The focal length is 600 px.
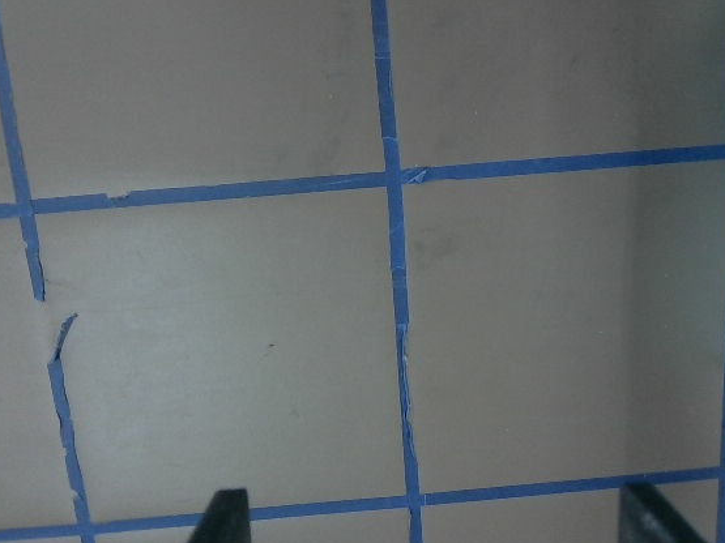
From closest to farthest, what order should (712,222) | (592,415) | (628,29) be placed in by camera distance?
(628,29)
(712,222)
(592,415)

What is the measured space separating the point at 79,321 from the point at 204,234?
0.357 ft

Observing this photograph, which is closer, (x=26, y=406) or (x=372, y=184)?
(x=372, y=184)

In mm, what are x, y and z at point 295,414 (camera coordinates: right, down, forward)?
(-48, 104, 442)

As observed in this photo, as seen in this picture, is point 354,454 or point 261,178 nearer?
point 261,178

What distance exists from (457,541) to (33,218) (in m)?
0.385

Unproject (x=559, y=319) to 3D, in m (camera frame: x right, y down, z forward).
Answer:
(0.141, 0.034, 0.425)

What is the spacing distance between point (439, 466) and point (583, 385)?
0.401 feet

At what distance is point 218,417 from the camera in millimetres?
442

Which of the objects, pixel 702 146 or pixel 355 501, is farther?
pixel 355 501

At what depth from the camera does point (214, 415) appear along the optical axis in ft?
1.451

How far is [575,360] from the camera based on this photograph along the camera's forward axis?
432 millimetres

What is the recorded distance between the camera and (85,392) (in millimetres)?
439

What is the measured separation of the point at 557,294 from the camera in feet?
1.384

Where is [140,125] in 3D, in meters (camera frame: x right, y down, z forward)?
(-0.144, -0.095, 0.401)

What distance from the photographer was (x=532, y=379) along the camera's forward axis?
0.435 metres

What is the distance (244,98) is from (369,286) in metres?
0.149

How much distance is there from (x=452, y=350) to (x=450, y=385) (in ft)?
0.089

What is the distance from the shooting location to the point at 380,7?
0.384m

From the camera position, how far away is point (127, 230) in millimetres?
415

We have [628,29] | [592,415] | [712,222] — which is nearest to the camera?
[628,29]

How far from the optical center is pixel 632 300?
42.2 cm

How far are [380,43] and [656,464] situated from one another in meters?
0.367
